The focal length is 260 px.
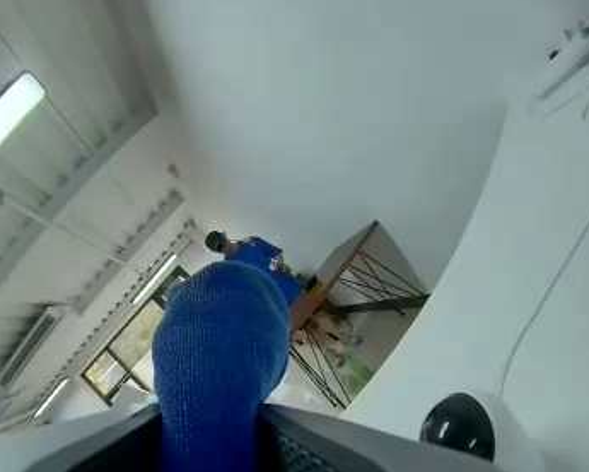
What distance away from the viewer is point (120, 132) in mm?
1895

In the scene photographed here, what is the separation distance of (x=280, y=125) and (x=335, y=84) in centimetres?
44.9

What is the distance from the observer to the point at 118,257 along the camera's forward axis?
3.08m

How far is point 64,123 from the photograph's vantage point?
4.459 ft

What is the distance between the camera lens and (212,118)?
173.1 cm

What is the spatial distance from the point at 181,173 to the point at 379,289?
2.52 metres

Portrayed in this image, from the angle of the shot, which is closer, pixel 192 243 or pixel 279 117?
pixel 279 117

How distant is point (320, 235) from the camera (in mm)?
2056

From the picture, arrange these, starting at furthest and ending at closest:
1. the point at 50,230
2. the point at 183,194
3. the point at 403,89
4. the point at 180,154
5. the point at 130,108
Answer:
the point at 183,194, the point at 180,154, the point at 130,108, the point at 50,230, the point at 403,89

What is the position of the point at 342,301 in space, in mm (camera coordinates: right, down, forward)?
(517, 673, 2713)

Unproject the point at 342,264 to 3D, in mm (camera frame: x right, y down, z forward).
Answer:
(274, 156, 1506)

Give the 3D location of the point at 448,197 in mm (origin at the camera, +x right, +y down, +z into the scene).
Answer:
(664, -176, 1113)

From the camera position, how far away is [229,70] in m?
1.29

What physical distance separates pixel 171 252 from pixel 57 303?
2.03 m

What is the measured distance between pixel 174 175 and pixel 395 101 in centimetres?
285.0

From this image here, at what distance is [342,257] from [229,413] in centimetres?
159.0

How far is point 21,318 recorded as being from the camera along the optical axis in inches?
68.75

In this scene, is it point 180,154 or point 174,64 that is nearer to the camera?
point 174,64

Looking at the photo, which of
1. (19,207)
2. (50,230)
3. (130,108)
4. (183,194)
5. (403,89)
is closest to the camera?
(403,89)

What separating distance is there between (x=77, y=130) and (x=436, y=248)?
2.54m

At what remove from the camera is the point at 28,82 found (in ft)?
2.40

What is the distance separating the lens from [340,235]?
6.186ft

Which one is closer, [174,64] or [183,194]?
[174,64]
